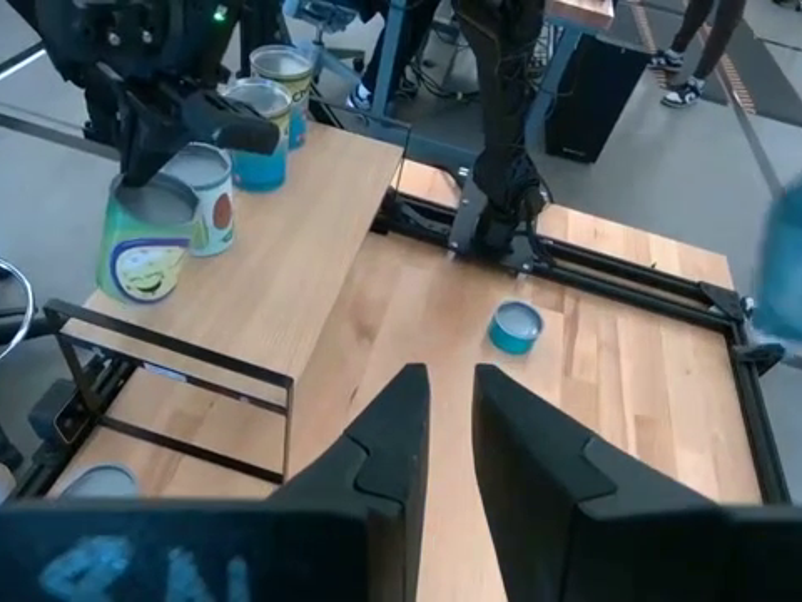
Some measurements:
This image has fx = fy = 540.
the depth move for the small round metal can at column 517, row 323 to reach the teal-sided can at column 149, row 223, relative to the camera, is closer
From the camera's view, relative to the teal-sided can at column 149, row 223, the small round metal can at column 517, row 323 is on the right.
For the teal-sided can at column 149, row 223 versus the small round metal can at column 517, row 323 in the camera frame, the vertical direction is up.
